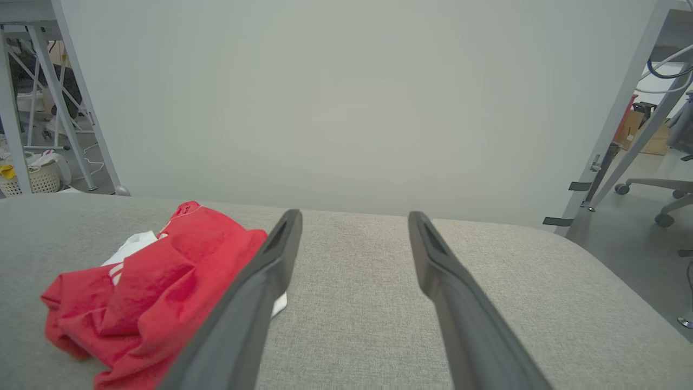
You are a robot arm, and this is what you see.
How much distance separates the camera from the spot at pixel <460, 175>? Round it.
22 inches

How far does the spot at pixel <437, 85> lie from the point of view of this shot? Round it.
19 inches

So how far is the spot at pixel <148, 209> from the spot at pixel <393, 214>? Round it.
18 inches

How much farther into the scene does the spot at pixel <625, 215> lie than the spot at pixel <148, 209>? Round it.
38 inches

